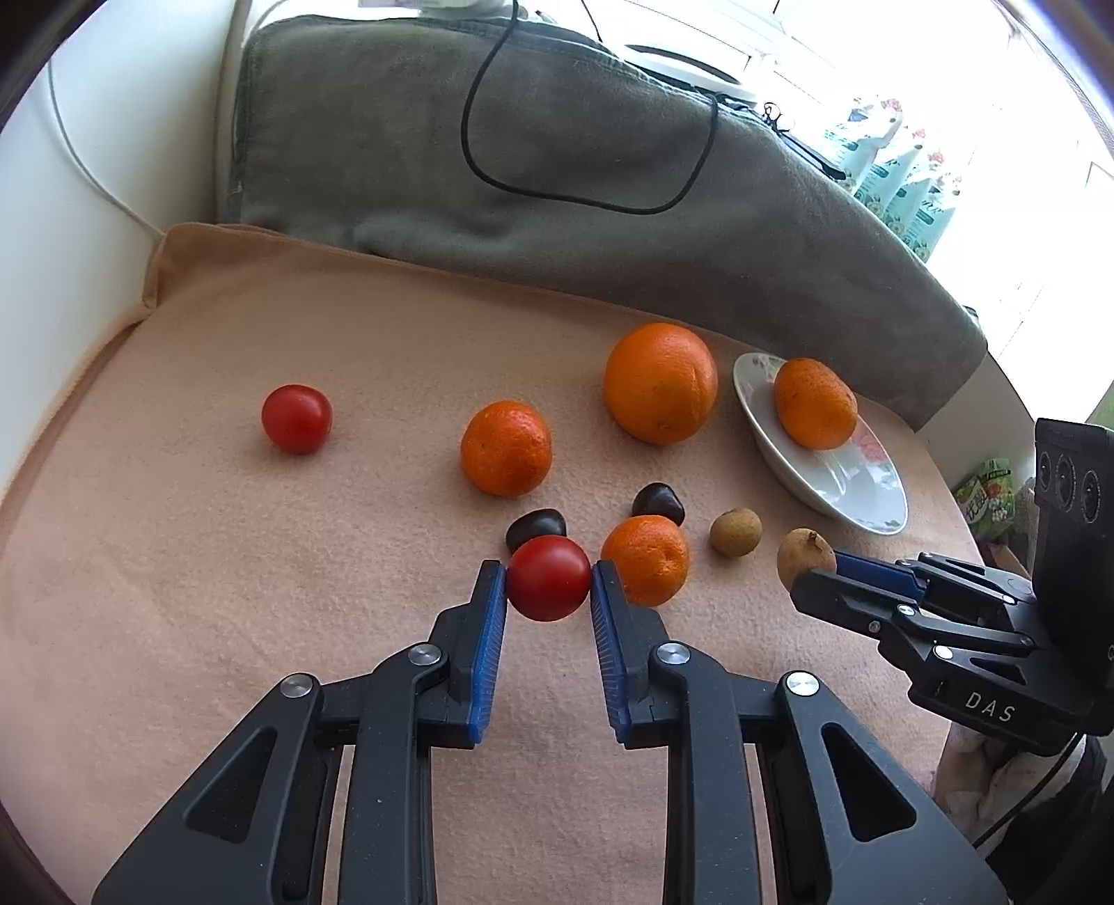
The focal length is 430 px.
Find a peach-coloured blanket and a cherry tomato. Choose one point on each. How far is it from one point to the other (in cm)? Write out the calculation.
Peach-coloured blanket: pixel (207, 570), depth ≈ 11.9 cm
Cherry tomato: pixel (547, 570), depth ≈ 11.2 cm
Offset across the image ≈ 12.8 cm
Depth offset = 11.9 - 11.2 = 0.7 cm
Straight-line distance = √(offset across the image² + depth offset²) = √(12.8² + 0.7²) = 12.8 cm
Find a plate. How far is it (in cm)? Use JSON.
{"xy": [853, 482], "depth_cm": 27.7}
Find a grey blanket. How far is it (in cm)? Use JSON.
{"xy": [346, 155], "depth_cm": 21.6}
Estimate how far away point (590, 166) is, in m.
0.229
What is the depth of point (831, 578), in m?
0.132
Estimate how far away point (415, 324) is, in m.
0.247
